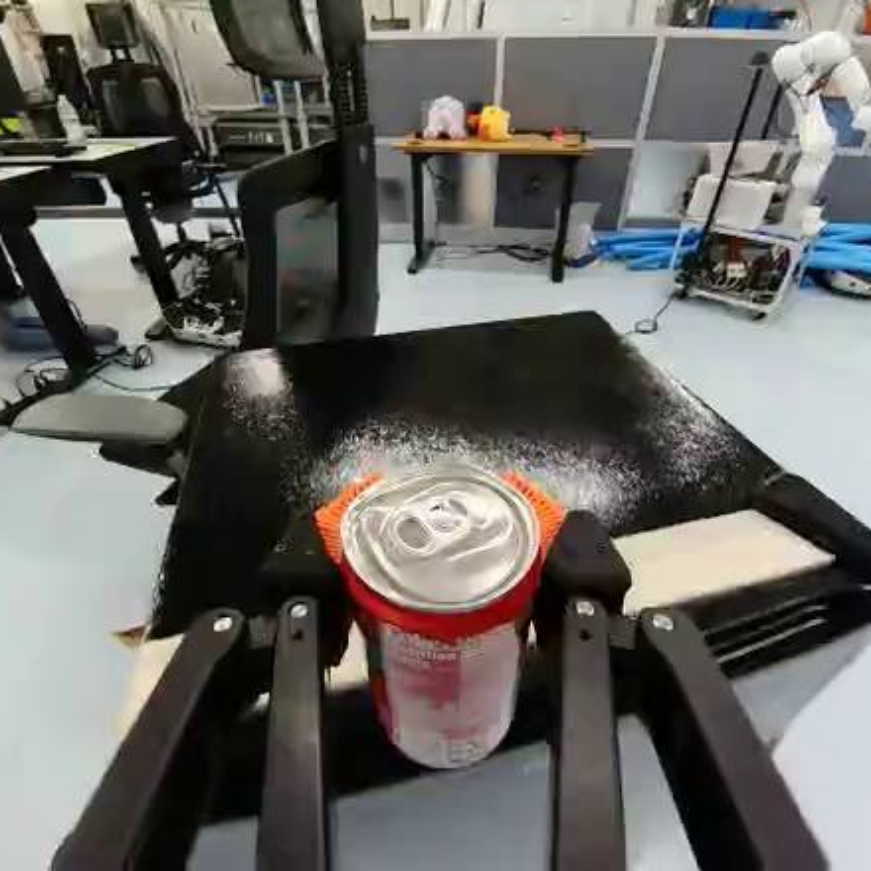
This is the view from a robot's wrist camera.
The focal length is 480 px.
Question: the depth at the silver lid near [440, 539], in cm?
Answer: 13.5 cm.

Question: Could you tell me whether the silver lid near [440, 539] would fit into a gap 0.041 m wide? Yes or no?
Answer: No.

